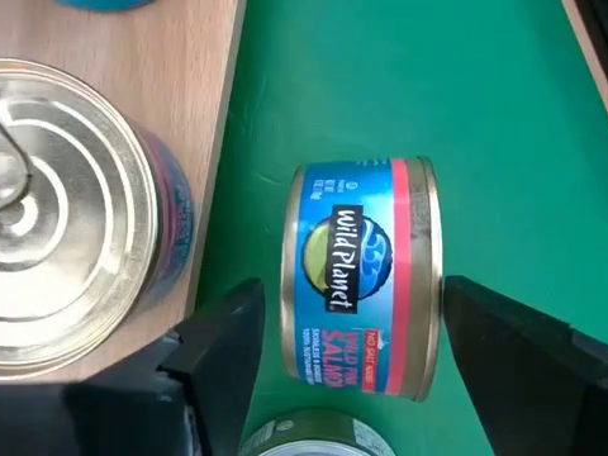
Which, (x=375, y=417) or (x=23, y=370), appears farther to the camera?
(x=375, y=417)

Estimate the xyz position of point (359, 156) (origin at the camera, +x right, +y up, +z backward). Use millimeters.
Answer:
(26, 33, -193)

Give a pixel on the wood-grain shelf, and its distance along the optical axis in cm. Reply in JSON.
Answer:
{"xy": [210, 114], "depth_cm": 15.1}

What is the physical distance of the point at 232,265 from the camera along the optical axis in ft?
0.64

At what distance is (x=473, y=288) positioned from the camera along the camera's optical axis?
9.6 cm

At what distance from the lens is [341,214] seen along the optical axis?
0.370 feet

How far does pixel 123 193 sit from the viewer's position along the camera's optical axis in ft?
0.36

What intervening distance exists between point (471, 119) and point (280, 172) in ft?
0.30

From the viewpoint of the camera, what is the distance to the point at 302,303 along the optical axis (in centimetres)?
11.3

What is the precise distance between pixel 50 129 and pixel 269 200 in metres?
0.10

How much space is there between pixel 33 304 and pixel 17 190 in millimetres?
30

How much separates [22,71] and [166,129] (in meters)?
0.05

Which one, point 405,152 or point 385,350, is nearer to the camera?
point 385,350

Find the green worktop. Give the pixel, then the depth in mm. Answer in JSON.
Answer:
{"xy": [502, 151], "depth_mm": 190}

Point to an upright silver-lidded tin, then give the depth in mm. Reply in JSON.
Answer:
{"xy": [20, 228], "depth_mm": 110}

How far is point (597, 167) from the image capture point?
0.616ft

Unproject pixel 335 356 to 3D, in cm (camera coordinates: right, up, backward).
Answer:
(0.9, -3.6, -11.5)

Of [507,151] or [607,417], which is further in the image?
[507,151]

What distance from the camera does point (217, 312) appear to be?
0.08 metres

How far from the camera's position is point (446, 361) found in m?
0.19
